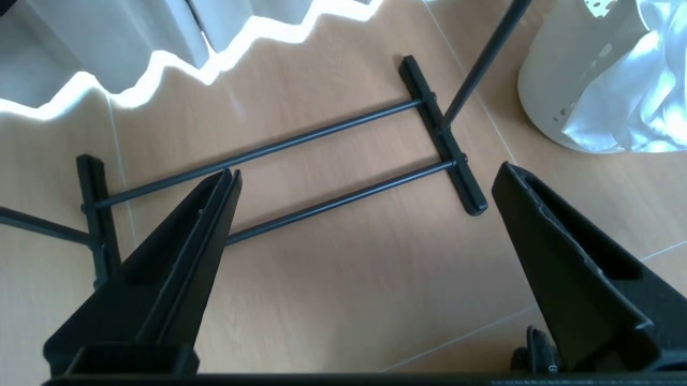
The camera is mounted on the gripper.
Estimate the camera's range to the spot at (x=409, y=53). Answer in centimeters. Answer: The camera is 88.5 cm from the spot at (x=409, y=53).
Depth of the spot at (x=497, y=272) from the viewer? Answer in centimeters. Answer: Roughly 72.5 cm.
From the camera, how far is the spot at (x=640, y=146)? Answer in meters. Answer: I'd say 0.549 m.
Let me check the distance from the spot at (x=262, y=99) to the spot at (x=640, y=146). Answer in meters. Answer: It comes to 0.734 m.
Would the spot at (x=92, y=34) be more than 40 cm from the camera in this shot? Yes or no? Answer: yes
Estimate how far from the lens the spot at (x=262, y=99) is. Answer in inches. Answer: 33.0 in, roughly.
